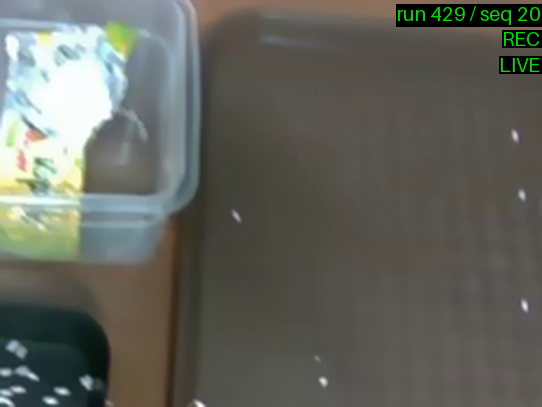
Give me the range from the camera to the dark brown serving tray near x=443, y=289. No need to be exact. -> around 18in
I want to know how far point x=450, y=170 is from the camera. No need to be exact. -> around 20in
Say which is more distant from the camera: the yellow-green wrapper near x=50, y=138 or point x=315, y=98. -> point x=315, y=98
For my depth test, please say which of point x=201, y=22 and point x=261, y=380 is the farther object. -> point x=201, y=22
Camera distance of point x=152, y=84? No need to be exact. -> around 17in
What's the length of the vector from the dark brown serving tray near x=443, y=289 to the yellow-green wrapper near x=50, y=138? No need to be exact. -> around 10in
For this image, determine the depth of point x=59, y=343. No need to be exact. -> around 16in
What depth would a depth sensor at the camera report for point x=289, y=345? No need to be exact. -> around 17in
